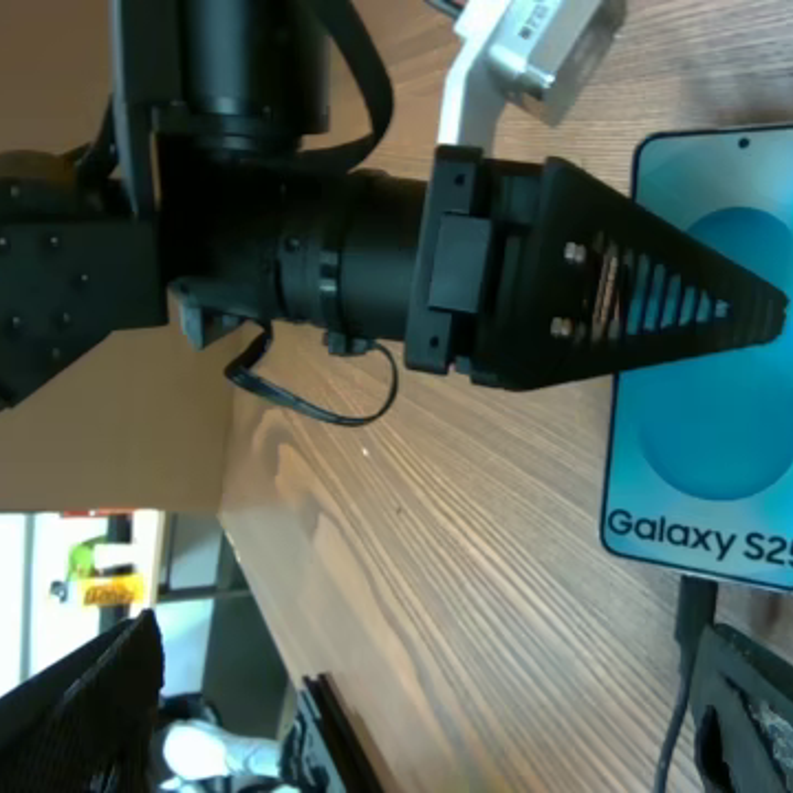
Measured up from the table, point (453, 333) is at 11.6 centimetres.
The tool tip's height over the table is 17.1 centimetres.
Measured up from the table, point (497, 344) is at 10.5 centimetres.
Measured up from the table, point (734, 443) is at 1.6 centimetres.
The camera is 21.8 centimetres above the table.
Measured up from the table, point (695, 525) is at 2.1 centimetres.
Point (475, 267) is 11.5 centimetres above the table.
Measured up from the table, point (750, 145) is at 1.8 centimetres.
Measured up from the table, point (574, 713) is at 0.0 centimetres.
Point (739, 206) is 1.9 centimetres above the table.
